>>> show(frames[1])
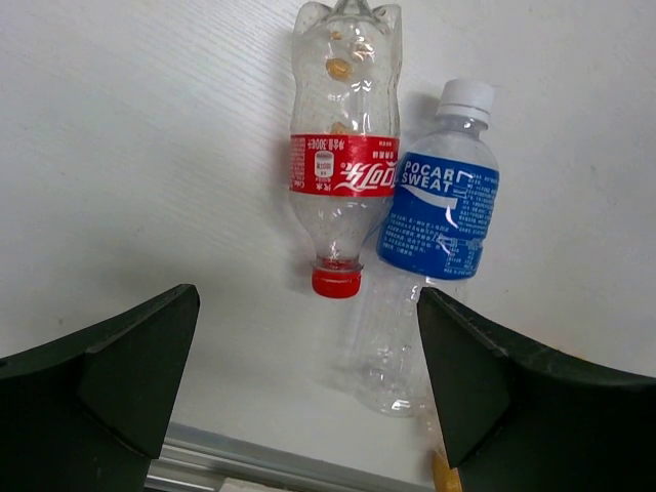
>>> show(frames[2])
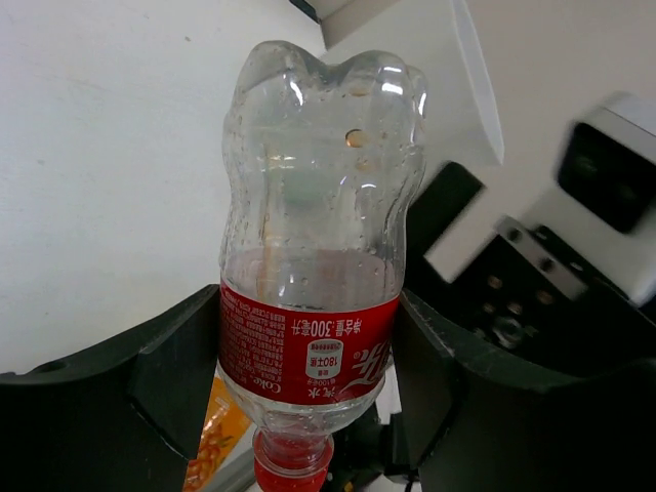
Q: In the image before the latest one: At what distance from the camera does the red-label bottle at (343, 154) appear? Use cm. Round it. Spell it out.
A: Twenty centimetres
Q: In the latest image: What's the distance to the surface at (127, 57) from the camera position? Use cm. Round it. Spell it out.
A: Forty centimetres
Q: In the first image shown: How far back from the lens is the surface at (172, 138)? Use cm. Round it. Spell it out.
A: Twenty-three centimetres
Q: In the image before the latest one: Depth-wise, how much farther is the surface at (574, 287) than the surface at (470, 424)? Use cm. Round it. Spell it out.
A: Twenty-four centimetres
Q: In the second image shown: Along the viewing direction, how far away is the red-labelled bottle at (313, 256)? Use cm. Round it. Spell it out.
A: Eleven centimetres
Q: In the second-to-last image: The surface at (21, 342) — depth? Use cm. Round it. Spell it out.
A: Twenty-three centimetres
